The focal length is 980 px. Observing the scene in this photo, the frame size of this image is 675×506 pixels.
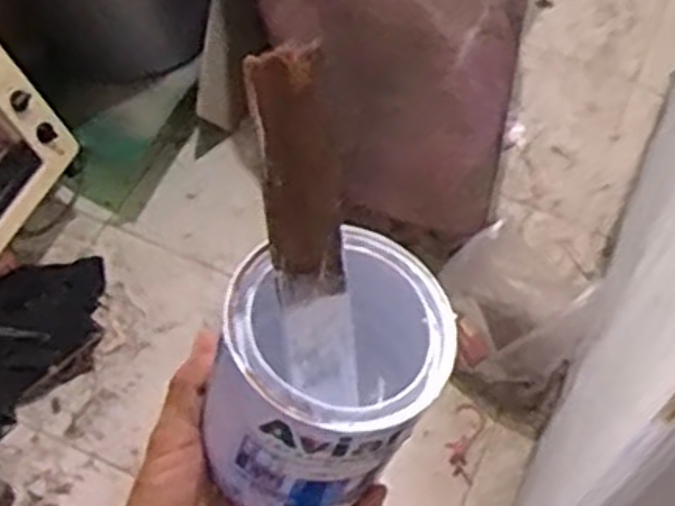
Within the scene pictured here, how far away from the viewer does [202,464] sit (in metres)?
0.504

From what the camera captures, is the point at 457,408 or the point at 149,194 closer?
the point at 457,408

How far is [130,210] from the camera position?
77.37 inches

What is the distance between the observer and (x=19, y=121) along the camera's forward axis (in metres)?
1.713

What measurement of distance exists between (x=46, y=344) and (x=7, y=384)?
0.312ft

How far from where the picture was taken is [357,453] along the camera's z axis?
43.8 centimetres

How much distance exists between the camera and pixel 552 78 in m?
2.182

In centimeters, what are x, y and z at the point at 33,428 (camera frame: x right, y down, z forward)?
(-52.6, 30.5, 169.9)

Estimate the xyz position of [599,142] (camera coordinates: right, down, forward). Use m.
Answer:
(0.559, -0.235, 2.084)

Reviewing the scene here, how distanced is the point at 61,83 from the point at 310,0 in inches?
22.84

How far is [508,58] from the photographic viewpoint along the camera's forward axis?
1.742 m

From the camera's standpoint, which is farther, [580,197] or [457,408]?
[580,197]

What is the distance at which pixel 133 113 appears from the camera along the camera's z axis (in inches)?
77.97

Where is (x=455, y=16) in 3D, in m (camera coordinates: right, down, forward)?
(0.202, -0.406, 1.682)

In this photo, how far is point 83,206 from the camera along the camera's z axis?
6.359 feet

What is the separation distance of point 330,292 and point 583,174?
5.496 feet

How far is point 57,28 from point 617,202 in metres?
1.177

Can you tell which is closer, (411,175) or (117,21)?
(411,175)

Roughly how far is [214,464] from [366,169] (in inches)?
47.45

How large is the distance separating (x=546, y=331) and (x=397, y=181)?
1.161ft

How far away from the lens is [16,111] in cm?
170.7
